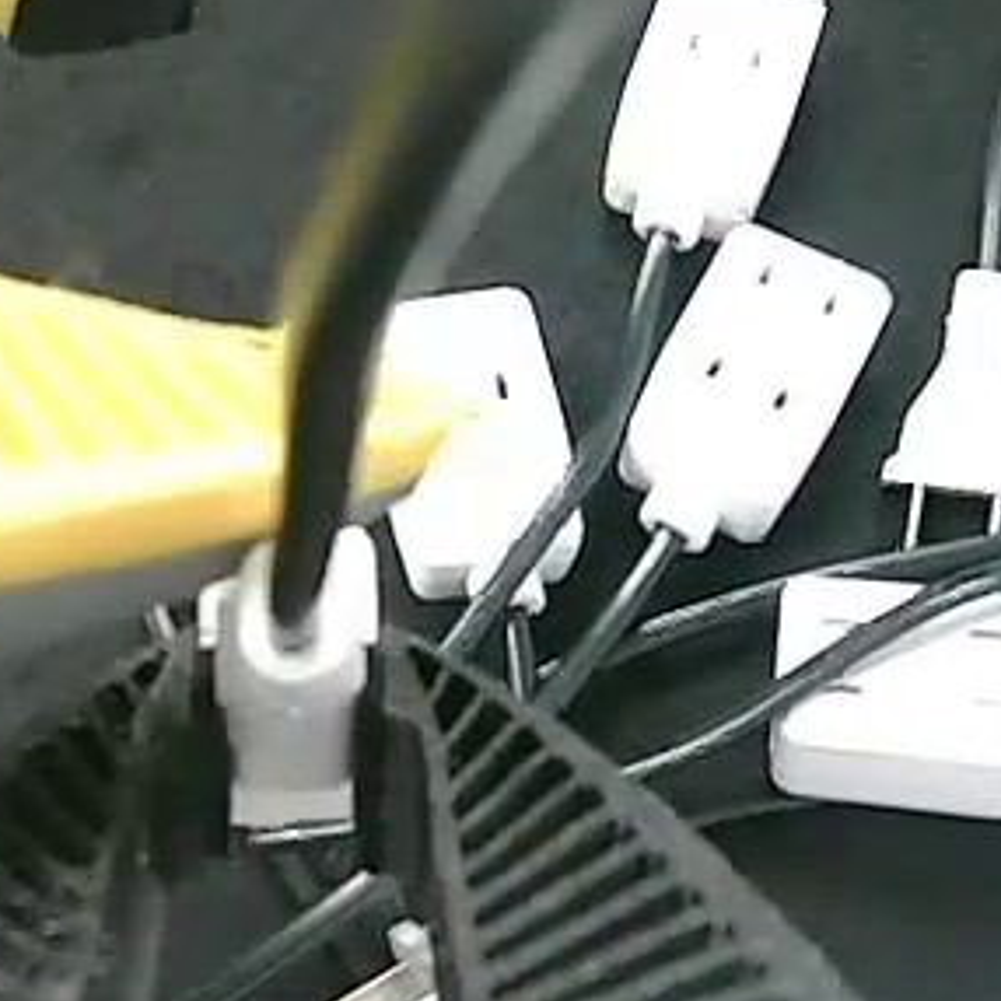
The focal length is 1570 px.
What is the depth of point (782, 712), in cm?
23.5
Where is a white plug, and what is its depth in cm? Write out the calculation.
Pixel: (719, 75)
Endpoints: (627, 76), (790, 131)
Size in the image = √((790 − 627)² + (131 − 76)²) = 172 px
Actual size ≈ 3.1 cm
Depth = focal length × actual size / size in the image = 1570 × 3.1 / 172 = 28.3 cm
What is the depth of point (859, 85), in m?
0.294
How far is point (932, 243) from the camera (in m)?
0.281
